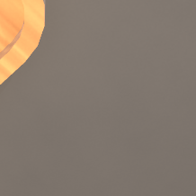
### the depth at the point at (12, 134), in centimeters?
19.8 cm

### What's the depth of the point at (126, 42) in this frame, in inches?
7.1 in

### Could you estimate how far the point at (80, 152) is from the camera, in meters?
0.205 m

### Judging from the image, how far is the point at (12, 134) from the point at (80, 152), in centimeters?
3.1 cm

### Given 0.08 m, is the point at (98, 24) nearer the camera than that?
nope

